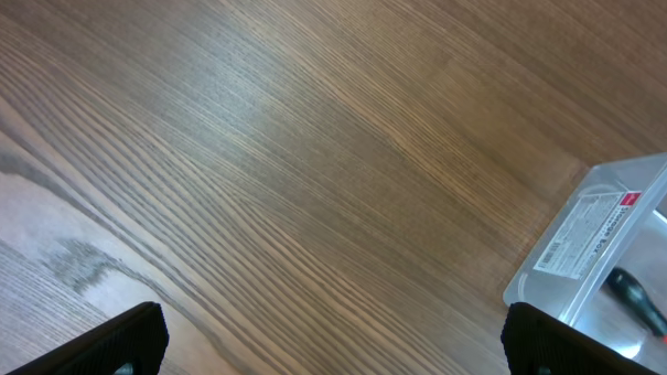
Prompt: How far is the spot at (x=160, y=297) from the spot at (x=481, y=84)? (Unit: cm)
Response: 34.7 cm

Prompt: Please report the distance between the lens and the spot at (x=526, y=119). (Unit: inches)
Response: 13.1 in

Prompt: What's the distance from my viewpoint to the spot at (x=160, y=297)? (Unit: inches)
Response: 12.3 in

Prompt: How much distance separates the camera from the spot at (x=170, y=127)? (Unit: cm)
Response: 31.5 cm

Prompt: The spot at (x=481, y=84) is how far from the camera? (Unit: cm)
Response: 33.2 cm

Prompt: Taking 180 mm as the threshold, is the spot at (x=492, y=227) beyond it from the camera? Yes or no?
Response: yes

